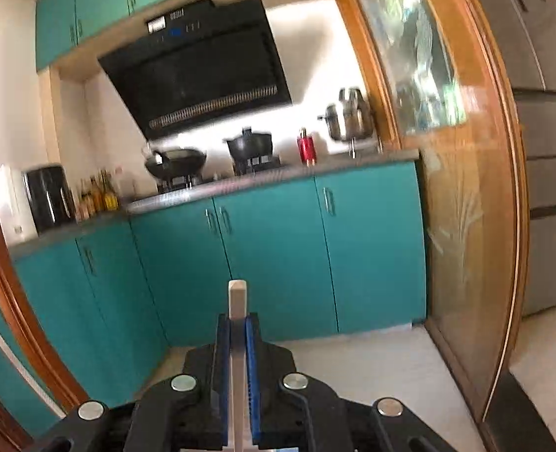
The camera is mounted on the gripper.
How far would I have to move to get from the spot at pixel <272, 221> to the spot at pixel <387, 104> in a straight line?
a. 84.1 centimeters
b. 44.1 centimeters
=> a
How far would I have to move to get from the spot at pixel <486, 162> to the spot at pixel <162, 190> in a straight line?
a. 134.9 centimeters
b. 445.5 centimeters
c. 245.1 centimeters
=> a
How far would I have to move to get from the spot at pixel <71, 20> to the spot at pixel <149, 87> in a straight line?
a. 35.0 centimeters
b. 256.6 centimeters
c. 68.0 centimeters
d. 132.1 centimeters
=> c
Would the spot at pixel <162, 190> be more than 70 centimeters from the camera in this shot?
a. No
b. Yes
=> b
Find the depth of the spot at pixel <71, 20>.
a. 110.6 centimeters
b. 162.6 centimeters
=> a
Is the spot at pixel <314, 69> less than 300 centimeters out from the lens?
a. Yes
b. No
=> a
